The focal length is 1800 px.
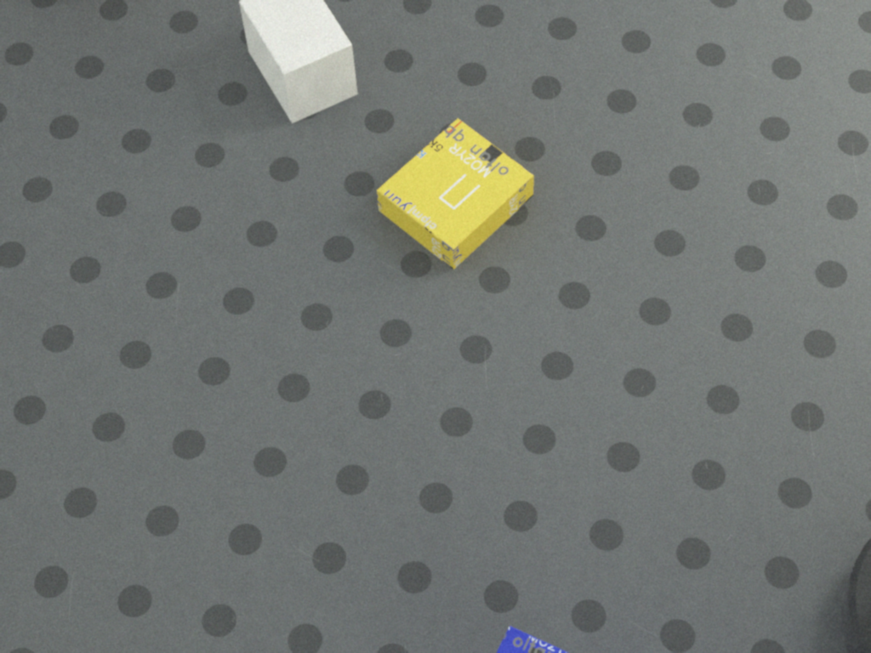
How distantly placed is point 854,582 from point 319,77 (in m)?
0.519

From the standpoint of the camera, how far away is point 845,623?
1.114 m

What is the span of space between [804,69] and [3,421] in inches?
25.01

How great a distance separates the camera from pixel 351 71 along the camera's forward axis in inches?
51.90

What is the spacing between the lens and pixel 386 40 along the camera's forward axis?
1.369 meters

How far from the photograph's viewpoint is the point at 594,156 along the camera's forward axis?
1311 mm

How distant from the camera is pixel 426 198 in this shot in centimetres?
126.5

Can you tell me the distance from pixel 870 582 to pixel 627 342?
237 mm

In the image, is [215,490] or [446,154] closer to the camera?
[215,490]

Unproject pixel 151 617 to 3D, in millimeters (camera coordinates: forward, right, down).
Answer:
(1149, -181, 186)

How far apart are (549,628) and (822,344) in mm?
279

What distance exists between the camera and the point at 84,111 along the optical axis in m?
1.345

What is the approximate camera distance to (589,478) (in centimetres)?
118.7

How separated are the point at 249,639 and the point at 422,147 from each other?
391 millimetres

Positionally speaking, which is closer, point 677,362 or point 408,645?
point 408,645

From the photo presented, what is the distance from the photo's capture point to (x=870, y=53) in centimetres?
134.9

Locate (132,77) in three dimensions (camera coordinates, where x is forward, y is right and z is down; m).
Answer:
(1.359, -0.229, -0.188)

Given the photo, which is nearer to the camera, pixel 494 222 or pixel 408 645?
pixel 408 645

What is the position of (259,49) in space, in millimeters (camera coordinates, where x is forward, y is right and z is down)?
(1326, -130, -204)

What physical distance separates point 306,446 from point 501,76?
1.093ft

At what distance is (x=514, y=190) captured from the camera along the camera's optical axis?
126.6 centimetres
